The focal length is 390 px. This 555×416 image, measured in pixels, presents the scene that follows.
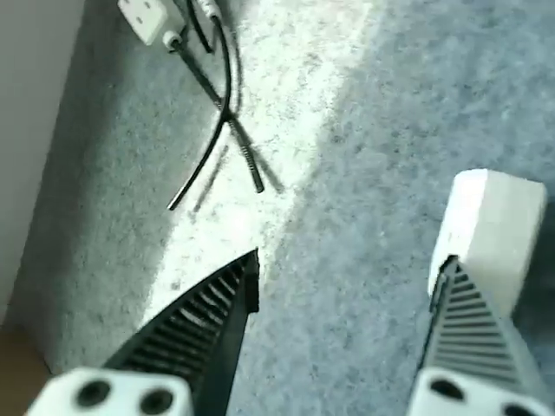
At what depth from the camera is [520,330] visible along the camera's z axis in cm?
13.6

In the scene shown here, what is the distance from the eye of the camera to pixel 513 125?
0.142 metres

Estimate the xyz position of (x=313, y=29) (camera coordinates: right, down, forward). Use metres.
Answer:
(0.019, -0.089, 0.197)

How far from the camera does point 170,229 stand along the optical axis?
25.8cm

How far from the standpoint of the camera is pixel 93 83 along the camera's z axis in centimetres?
33.4

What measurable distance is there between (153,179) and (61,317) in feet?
0.552

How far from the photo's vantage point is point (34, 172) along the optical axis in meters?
0.383

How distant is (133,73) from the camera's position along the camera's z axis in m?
0.296

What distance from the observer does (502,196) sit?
0.119m

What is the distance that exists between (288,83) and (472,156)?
99 mm

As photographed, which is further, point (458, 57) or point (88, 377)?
point (458, 57)

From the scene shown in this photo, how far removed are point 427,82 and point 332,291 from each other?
0.099m

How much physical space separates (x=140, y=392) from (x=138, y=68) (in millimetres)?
273

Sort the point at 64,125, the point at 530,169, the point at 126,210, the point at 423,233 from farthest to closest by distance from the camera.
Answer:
the point at 64,125, the point at 126,210, the point at 423,233, the point at 530,169

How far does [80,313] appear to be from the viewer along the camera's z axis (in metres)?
0.323

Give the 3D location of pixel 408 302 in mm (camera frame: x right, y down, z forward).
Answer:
(54, 39, 160)

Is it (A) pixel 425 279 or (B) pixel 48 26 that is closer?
(A) pixel 425 279

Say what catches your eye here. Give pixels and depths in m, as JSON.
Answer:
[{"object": "outlet block", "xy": [148, 13], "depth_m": 0.253}, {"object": "white block", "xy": [494, 229], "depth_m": 0.119}]
